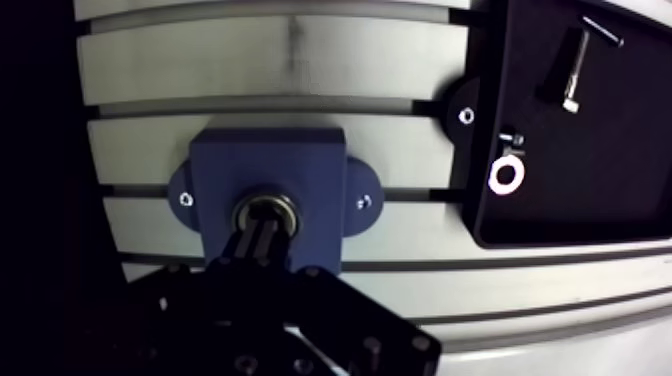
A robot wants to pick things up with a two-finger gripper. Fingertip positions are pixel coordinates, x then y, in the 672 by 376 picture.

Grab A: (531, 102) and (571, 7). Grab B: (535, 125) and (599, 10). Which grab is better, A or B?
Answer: B

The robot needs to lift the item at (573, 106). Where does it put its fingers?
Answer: [[551, 54], [586, 78]]

